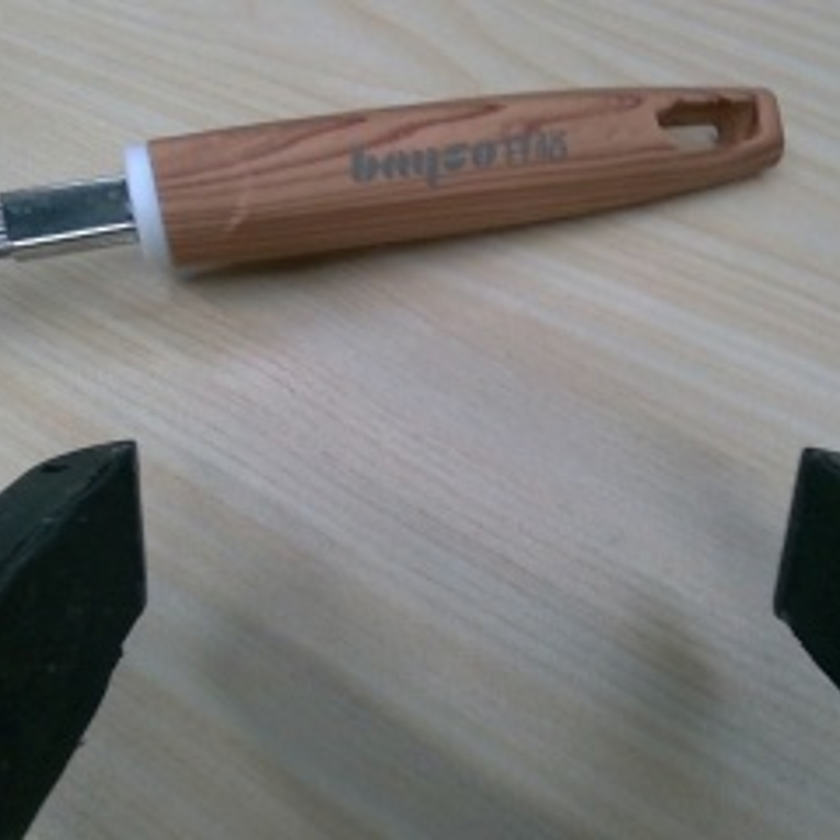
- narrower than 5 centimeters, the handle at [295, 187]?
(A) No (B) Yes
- B
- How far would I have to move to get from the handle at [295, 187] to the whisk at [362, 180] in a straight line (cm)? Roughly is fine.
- 1 centimeter.
